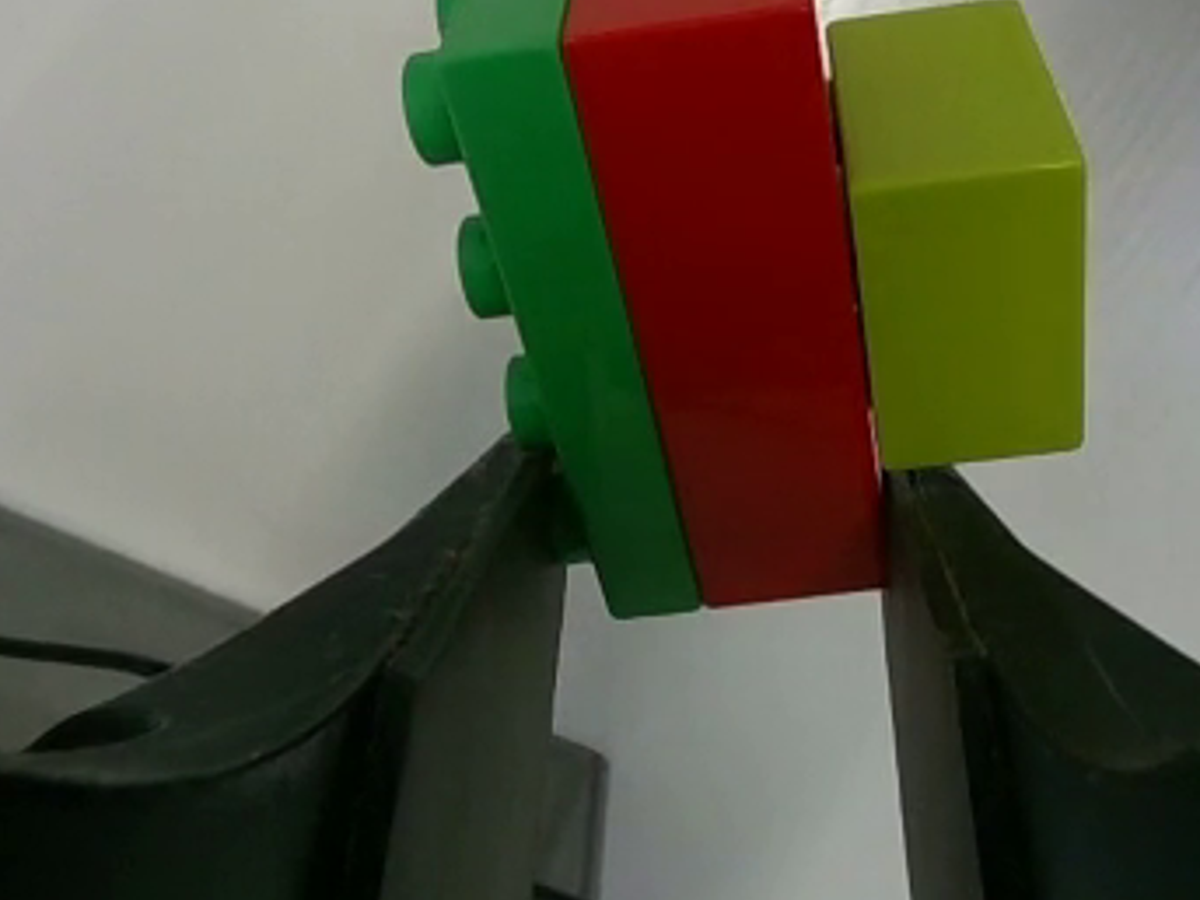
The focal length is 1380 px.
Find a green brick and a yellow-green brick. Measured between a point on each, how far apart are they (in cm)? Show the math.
Green brick: at (512, 243), depth ≈ 11.2 cm
Yellow-green brick: at (960, 232), depth ≈ 11.2 cm
Difference across the image ≈ 3.6 cm
Depth difference = 11.2 - 11.2 = 0.0 cm
Total distance = √(difference across the image² + depth difference²) = √(3.6² + 0.0²) = 3.6 cm
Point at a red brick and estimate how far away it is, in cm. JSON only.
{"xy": [704, 225], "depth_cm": 11.1}
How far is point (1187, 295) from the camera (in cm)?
28.1
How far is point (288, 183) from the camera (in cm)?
26.8
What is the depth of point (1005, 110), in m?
0.116
